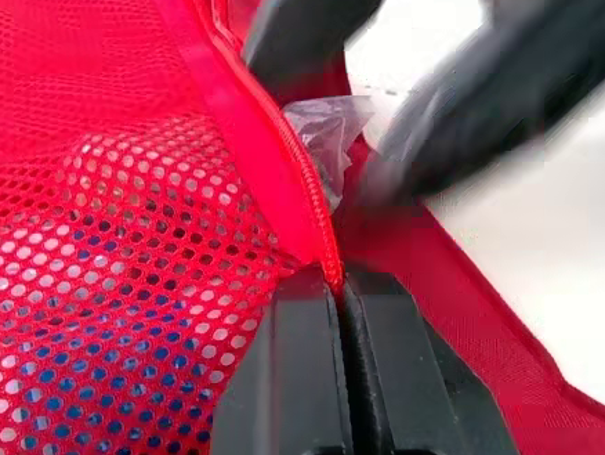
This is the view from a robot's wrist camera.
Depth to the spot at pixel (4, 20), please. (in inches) 6.9
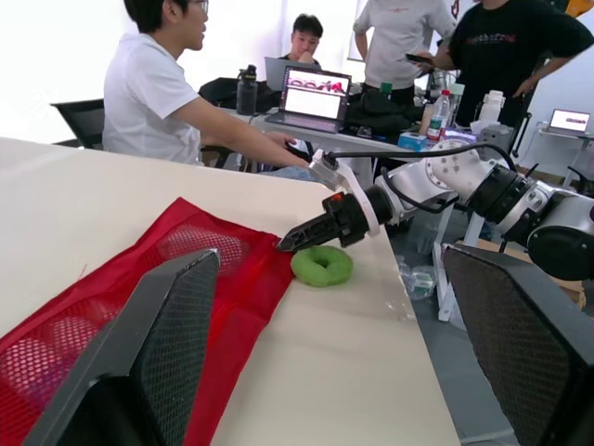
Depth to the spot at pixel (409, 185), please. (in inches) 16.1
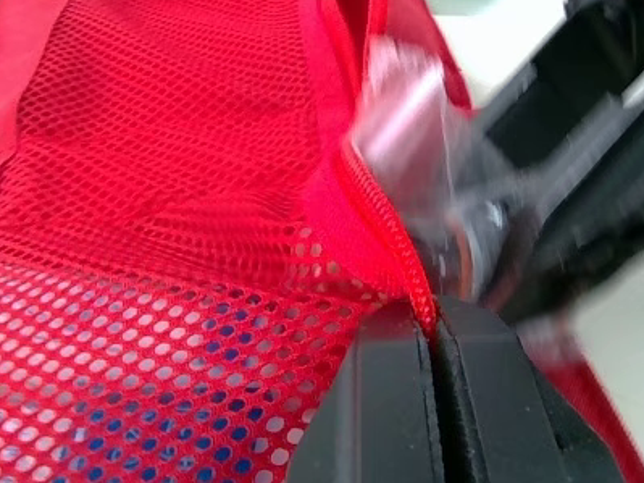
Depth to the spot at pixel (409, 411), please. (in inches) 2.5
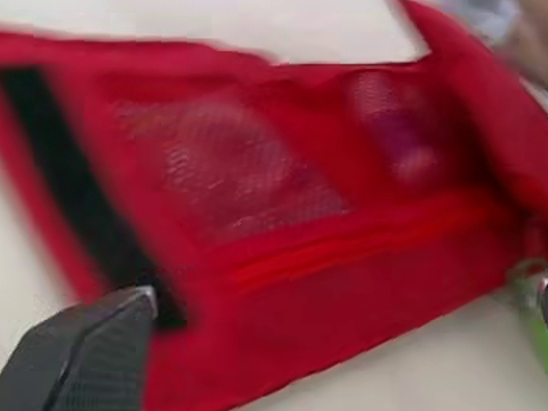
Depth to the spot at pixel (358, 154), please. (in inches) 12.1
